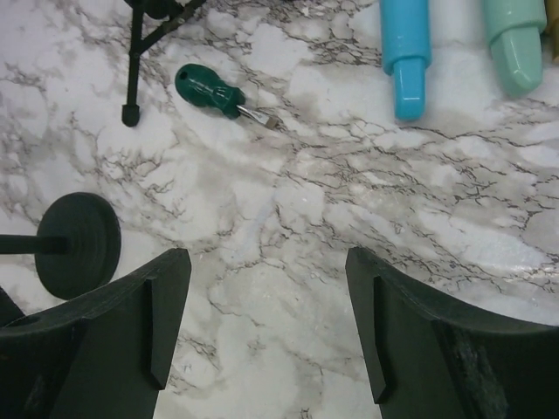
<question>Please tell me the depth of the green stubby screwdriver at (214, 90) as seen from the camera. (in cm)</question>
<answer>approx. 27.6 cm</answer>
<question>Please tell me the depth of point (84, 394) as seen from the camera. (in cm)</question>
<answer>approx. 7.1 cm</answer>
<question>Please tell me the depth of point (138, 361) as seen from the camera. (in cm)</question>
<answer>approx. 9.6 cm</answer>
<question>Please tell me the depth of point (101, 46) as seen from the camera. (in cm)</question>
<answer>approx. 37.5 cm</answer>
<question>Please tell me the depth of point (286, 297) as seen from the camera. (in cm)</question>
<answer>approx. 26.2 cm</answer>
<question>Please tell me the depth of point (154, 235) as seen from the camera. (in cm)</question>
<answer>approx. 31.7 cm</answer>
